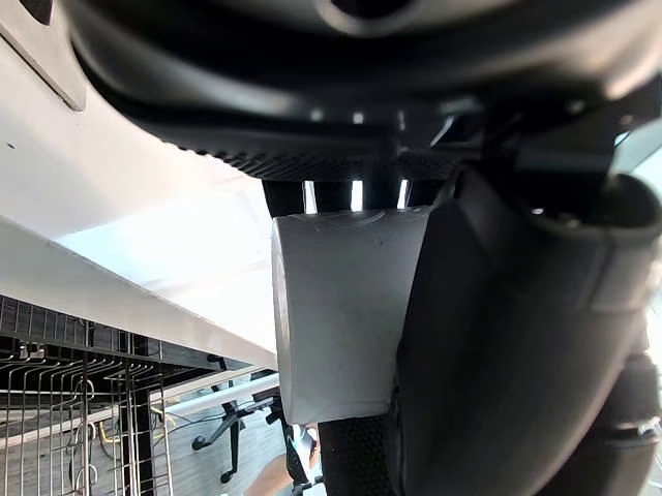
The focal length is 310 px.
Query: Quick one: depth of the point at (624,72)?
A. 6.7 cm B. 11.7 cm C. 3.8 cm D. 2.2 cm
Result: C
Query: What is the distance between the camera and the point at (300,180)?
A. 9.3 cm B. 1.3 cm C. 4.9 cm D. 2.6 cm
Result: A
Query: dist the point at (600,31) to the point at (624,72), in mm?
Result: 7 mm.
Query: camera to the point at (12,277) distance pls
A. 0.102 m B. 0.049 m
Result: A
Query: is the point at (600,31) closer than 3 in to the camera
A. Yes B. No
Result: A
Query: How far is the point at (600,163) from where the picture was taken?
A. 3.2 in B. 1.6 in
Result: B
